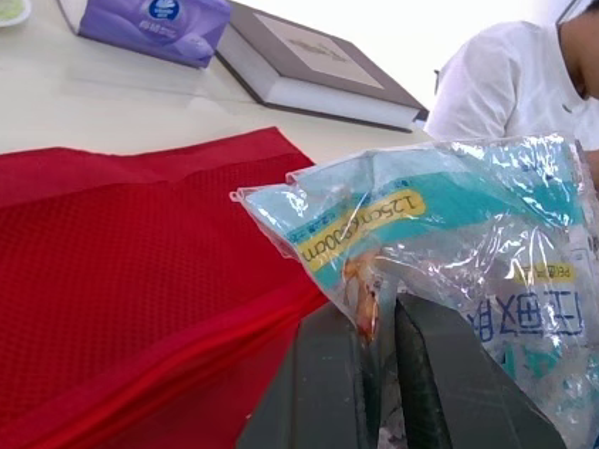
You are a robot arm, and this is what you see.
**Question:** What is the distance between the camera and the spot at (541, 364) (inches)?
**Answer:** 4.2 inches.

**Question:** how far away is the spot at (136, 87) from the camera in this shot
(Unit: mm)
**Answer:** Looks like 426 millimeters.

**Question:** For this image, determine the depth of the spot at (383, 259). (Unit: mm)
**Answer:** Roughly 99 millimeters.

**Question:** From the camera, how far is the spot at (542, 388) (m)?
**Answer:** Estimated at 0.106 meters.

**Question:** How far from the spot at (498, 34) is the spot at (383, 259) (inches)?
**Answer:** Roughly 38.4 inches in a straight line.

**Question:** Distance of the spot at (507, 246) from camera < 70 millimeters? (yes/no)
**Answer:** No.

